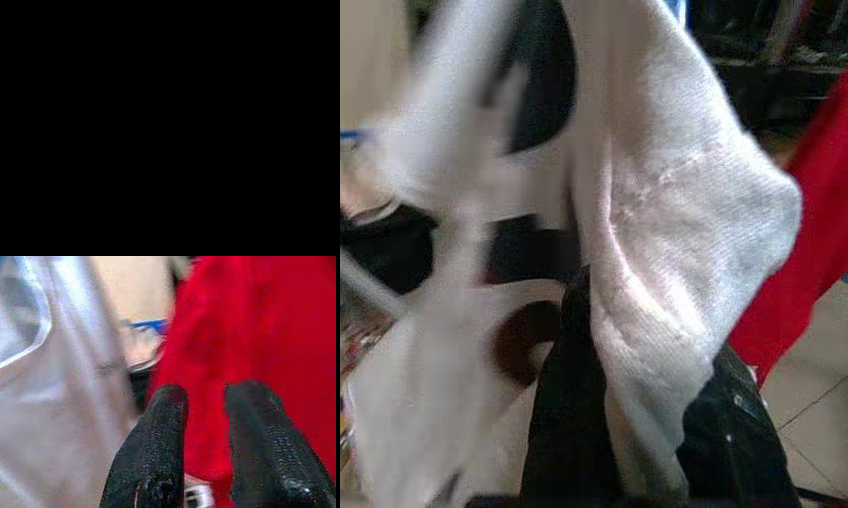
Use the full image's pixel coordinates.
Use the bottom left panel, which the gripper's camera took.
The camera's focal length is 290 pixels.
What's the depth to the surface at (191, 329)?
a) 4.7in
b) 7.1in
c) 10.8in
c) 10.8in
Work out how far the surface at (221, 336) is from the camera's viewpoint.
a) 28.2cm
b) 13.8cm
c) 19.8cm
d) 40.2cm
a) 28.2cm
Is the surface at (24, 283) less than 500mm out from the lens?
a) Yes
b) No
a) Yes
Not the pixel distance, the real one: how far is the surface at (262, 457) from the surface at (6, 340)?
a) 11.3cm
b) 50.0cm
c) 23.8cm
c) 23.8cm
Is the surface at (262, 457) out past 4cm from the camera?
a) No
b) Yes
b) Yes
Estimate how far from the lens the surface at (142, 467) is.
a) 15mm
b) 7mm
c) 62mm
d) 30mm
c) 62mm
